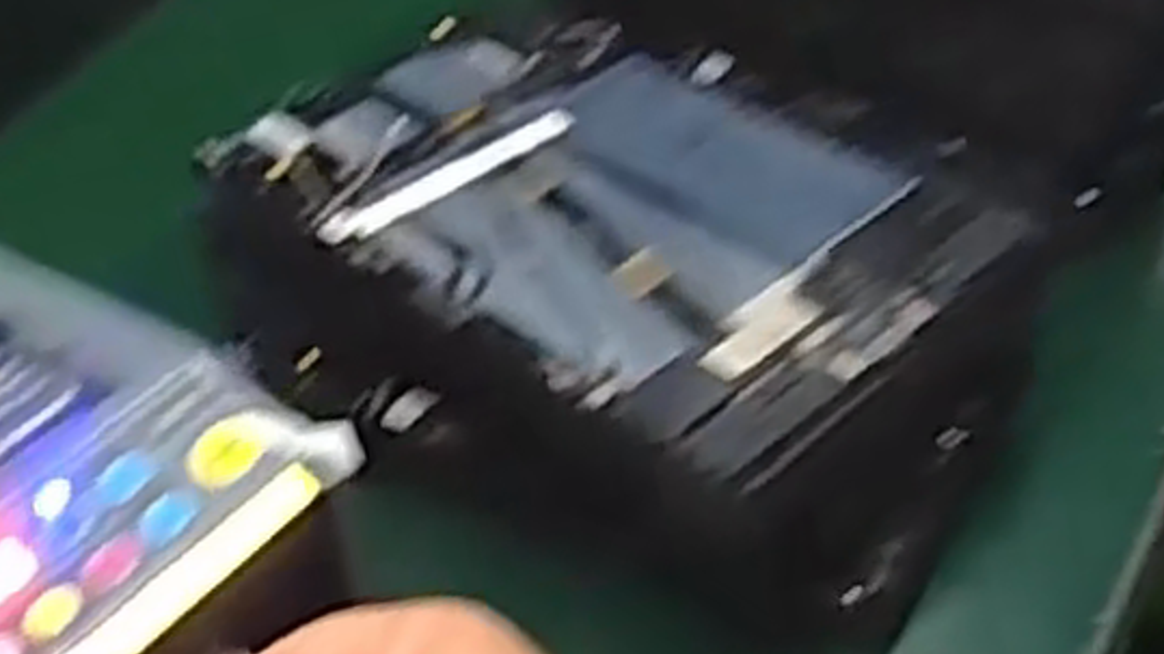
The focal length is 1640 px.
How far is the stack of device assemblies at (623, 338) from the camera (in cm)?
53.0
